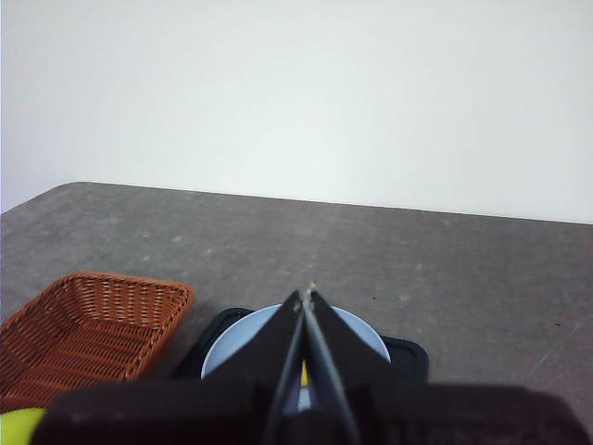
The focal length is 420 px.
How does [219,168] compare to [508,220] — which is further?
[219,168]

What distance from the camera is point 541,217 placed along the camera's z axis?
74.5cm

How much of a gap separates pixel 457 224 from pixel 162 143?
61.8 centimetres

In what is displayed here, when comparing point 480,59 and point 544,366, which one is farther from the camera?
point 480,59

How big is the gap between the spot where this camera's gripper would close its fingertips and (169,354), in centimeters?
43.0

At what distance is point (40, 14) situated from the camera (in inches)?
32.38

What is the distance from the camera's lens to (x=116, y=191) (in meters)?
0.952

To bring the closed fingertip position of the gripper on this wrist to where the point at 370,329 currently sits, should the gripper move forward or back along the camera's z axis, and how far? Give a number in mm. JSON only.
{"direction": "forward", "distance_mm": 353}

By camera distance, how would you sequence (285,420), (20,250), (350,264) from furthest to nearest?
1. (20,250)
2. (350,264)
3. (285,420)

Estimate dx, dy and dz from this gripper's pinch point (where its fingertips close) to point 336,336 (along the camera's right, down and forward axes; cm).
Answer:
(0.7, -0.3, -2.5)

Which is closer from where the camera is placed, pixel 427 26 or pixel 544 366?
pixel 544 366

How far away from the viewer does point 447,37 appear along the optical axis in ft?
2.139

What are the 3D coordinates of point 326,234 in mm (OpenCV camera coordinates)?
(40, 23, 738)

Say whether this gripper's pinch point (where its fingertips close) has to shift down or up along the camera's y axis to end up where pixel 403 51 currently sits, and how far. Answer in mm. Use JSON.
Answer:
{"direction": "up", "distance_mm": 305}

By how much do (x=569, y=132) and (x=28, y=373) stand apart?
0.824m

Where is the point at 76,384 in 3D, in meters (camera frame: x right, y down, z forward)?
(-0.250, 0.180, 0.462)

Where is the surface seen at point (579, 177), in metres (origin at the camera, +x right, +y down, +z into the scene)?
(0.456, -0.072, 0.695)

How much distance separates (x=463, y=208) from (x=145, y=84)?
0.665m

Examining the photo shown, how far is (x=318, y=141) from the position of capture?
794 mm

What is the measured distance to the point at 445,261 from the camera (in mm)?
645

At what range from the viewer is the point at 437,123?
718 mm

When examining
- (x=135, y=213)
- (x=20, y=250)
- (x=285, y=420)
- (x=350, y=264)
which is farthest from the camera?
(x=135, y=213)

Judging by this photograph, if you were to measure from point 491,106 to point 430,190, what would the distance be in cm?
17.6

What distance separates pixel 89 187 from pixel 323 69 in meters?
0.618

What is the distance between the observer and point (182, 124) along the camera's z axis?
0.860m

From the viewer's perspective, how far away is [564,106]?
651mm

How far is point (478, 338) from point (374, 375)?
0.476 meters
